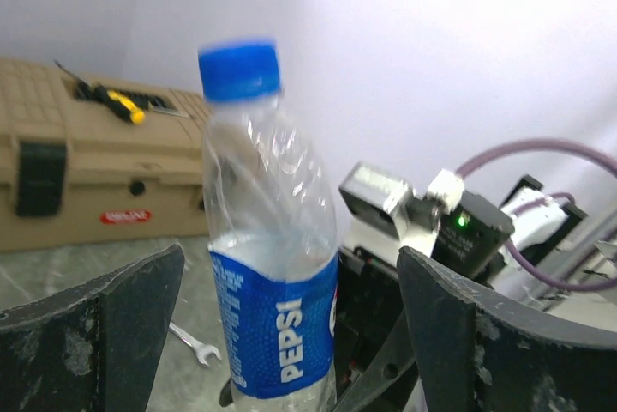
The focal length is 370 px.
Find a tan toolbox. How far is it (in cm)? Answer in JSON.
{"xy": [71, 176], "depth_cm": 48.0}
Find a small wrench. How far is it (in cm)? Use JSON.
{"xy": [205, 349], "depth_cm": 54.6}
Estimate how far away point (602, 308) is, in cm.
74.1
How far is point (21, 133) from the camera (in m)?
0.431
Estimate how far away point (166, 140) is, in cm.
56.1
